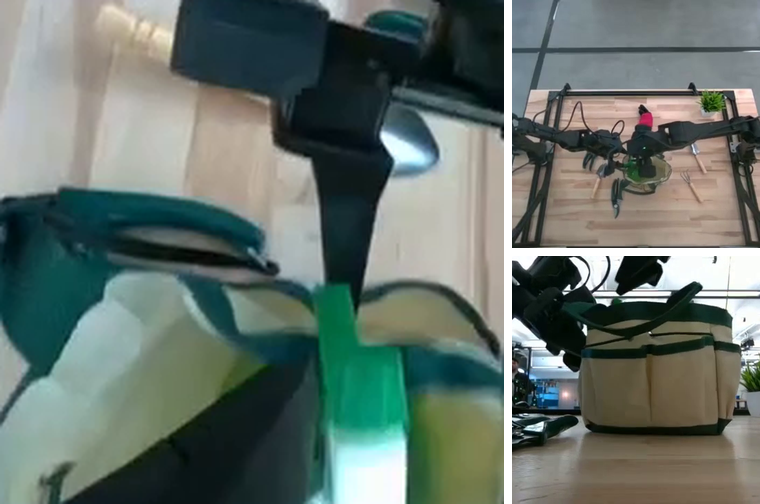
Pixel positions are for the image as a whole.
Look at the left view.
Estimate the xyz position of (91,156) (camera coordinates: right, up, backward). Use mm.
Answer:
(-73, 45, -350)

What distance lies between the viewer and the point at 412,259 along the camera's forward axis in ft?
1.06

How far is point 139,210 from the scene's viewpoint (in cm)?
33.1

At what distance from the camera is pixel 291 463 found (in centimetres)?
8.8

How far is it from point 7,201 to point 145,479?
295mm

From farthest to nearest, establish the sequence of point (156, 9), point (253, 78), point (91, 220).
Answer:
point (156, 9)
point (91, 220)
point (253, 78)

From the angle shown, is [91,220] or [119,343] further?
[91,220]

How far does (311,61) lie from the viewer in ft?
0.52

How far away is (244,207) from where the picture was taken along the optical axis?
0.34 meters

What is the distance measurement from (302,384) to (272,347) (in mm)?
73

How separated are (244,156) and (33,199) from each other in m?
0.10

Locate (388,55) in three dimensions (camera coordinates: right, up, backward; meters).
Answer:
(0.035, 0.050, -0.176)

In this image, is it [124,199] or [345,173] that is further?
[124,199]

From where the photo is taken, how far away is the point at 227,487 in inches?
2.56

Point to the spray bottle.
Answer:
(360,461)

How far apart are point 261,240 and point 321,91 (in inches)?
6.24

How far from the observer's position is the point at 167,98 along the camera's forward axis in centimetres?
35.6

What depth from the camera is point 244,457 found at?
0.232ft
